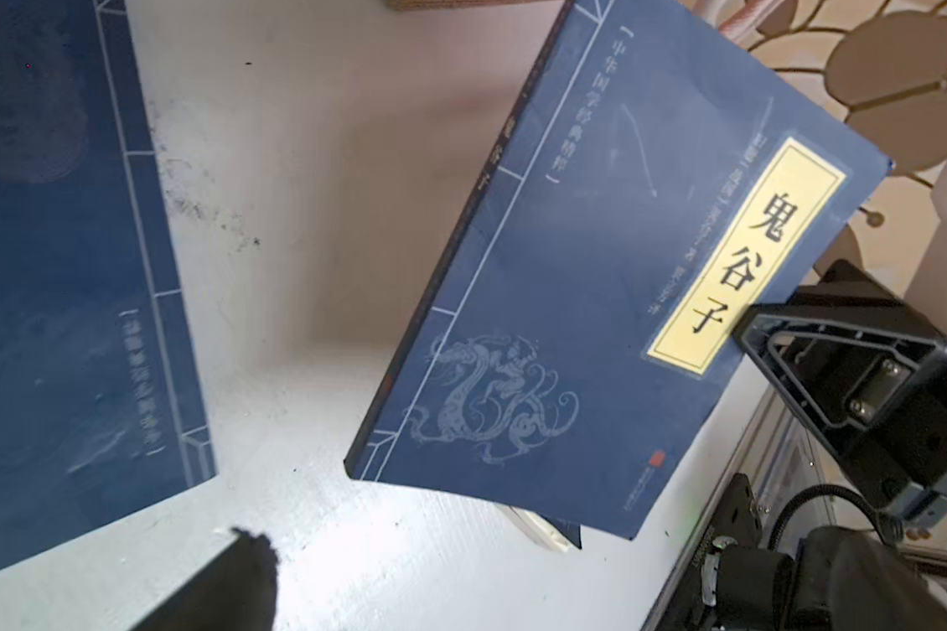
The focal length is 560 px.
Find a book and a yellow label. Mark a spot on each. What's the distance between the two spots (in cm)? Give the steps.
Book: pixel (666, 193), depth ≈ 20.5 cm
Yellow label: pixel (789, 196), depth ≈ 22.1 cm
Offset across the image ≈ 5.1 cm
Depth offset = 22.1 − 20.5 = 1.6 cm
Straight-line distance = √(offset across the image² + depth offset²) = √(5.1² + 1.6²) = 5.3 cm
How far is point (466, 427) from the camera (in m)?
0.208
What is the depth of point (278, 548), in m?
0.230
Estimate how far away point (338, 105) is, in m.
0.273
